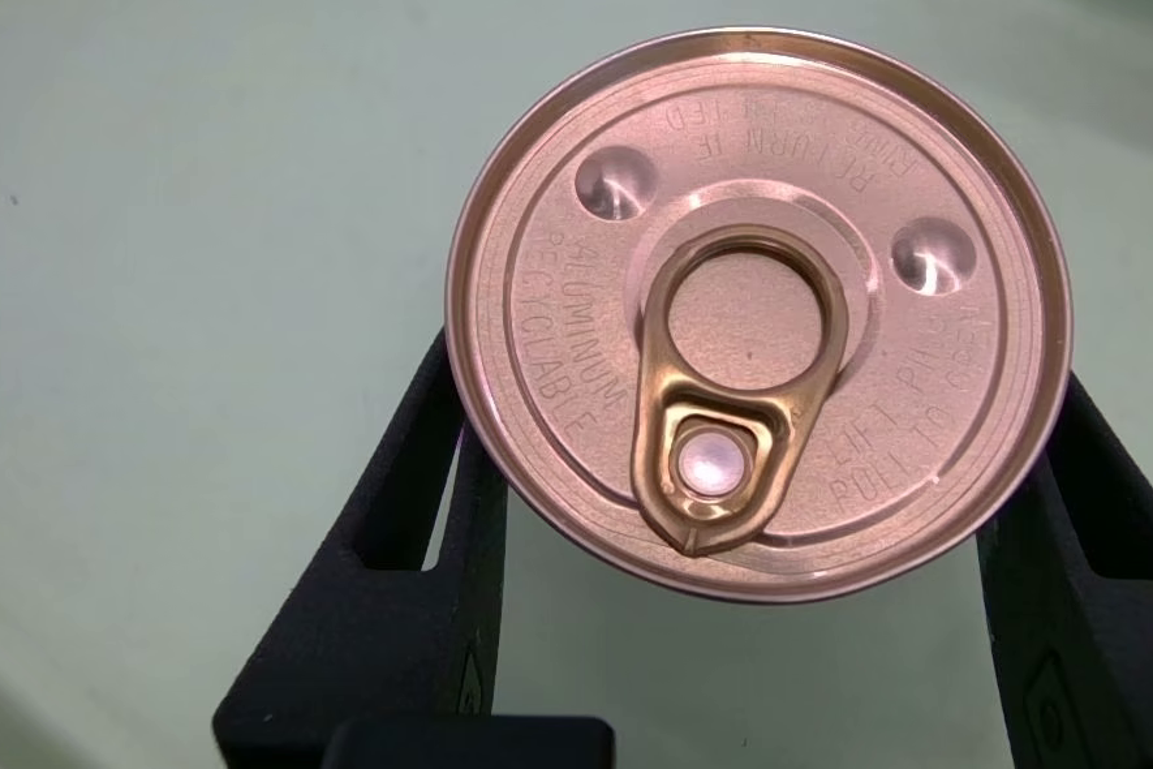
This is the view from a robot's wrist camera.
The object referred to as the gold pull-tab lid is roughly 3.5 centimetres long.
